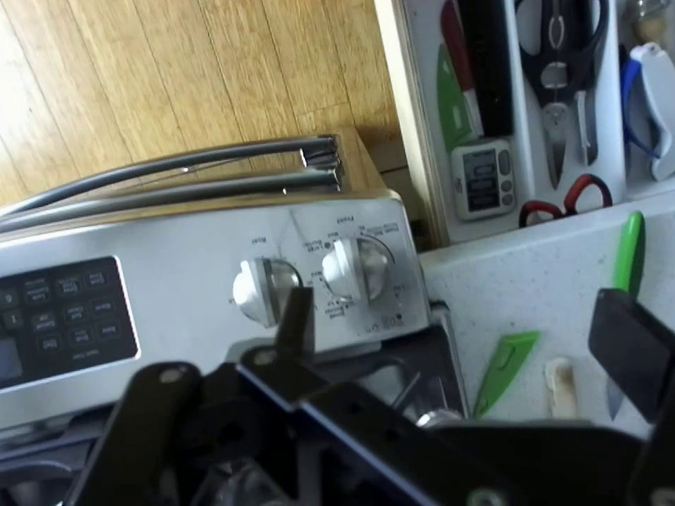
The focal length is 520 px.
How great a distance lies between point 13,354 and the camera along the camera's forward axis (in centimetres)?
42.0

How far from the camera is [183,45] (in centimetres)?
110.3

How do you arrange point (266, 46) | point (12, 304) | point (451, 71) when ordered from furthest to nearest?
1. point (266, 46)
2. point (451, 71)
3. point (12, 304)

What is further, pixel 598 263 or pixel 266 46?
pixel 266 46

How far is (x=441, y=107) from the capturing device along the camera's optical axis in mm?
495

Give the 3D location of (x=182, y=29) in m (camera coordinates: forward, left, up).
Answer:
(1.093, 0.324, 0.469)

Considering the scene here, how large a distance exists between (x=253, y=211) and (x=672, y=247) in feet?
1.213

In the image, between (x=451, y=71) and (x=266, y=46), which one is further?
(x=266, y=46)

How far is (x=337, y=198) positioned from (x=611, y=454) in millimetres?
325

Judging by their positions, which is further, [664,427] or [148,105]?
[148,105]

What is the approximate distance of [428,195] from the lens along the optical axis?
18.26 inches

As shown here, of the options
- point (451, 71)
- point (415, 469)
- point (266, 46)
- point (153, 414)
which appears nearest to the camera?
point (415, 469)

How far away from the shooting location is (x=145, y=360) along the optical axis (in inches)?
16.78

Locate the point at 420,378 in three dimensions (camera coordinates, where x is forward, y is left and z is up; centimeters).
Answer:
(41.6, -6.8, -10.2)

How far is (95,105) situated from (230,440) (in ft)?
3.874

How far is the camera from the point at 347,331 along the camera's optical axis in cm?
41.4

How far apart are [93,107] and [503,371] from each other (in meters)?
1.040

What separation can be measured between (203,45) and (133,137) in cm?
25.2

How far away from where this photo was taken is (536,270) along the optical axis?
0.421 metres

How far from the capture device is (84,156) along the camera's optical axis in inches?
45.68

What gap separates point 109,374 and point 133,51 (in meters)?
0.886

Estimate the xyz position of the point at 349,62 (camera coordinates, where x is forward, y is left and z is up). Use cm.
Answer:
(114.1, -2.6, 42.0)

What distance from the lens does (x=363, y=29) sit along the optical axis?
3.689 feet
